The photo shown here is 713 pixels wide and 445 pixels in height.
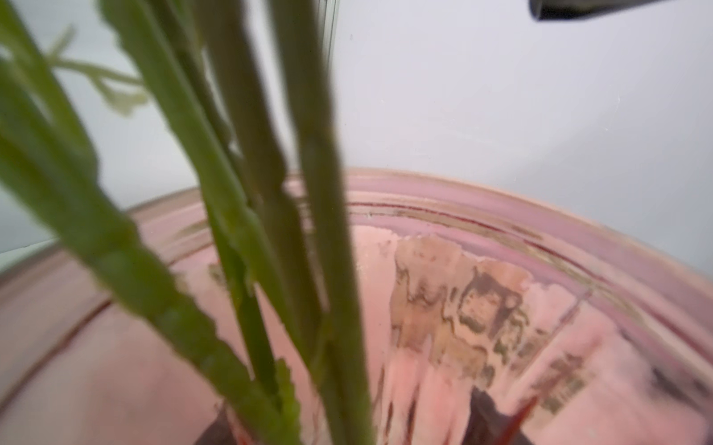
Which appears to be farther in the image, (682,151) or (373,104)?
(373,104)

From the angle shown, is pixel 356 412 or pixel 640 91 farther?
pixel 640 91

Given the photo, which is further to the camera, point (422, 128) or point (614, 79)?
point (422, 128)

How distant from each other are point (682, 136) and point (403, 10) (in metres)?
0.55

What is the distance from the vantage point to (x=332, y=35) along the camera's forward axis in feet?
2.46

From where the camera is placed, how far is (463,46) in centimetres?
60.8

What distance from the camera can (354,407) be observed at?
8.2 cm

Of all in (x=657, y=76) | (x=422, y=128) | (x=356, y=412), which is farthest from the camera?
(x=422, y=128)

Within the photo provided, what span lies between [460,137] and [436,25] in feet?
0.72

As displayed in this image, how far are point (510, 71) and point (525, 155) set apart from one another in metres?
0.16

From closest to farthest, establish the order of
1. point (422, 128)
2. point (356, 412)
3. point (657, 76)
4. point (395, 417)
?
point (356, 412) < point (395, 417) < point (657, 76) < point (422, 128)

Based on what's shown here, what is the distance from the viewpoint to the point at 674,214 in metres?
0.50

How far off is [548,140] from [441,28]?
0.30 metres

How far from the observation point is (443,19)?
2.014 feet

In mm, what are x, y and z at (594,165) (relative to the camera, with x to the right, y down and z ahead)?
(445, -99, 542)

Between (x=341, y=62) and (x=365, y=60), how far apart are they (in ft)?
0.23

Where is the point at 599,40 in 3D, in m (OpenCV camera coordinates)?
(0.413, -0.287, 0.498)

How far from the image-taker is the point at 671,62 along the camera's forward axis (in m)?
0.46

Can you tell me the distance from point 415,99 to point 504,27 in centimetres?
20.5

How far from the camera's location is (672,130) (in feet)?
1.57

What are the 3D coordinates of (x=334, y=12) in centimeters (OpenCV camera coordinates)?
(-5.1, -46.8, 73.2)

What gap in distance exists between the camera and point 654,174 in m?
0.50

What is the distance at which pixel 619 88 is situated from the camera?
499 millimetres
